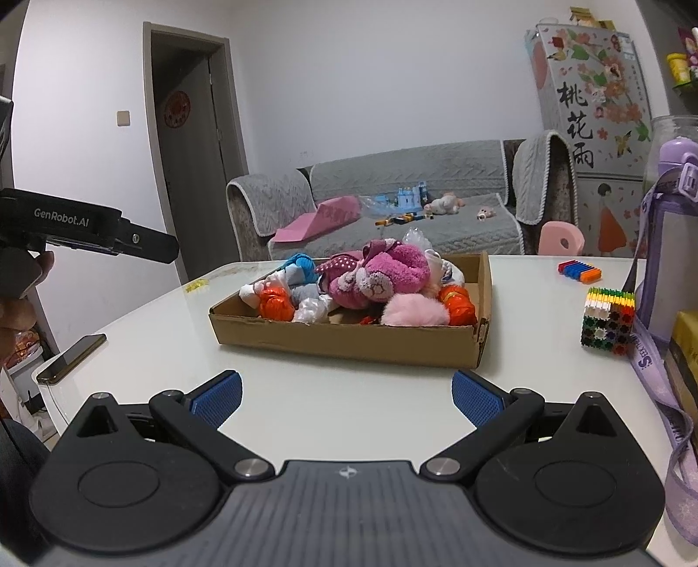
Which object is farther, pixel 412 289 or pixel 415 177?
pixel 415 177

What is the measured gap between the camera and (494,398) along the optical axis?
97mm

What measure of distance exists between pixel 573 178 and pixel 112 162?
6.689 ft

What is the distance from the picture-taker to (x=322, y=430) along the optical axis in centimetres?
25.0

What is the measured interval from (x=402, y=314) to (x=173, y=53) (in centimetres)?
260.2

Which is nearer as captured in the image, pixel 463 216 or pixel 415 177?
pixel 463 216

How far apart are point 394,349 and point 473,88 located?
1.759 metres

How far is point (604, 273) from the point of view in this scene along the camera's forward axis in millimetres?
416

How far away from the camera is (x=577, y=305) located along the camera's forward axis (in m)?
0.349

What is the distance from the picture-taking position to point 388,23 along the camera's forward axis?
4.595 feet

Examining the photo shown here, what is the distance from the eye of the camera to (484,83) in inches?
54.06

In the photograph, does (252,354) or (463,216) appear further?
(463,216)

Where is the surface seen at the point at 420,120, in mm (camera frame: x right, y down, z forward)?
(407, -1007, 1613)

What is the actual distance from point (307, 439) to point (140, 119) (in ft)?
6.174

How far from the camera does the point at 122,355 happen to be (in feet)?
1.443

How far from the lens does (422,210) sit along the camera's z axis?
155.2 cm

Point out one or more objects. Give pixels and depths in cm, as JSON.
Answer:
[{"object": "phone", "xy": [70, 359], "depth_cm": 42.6}]

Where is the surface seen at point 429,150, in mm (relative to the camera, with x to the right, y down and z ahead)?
(433, -796, 1579)
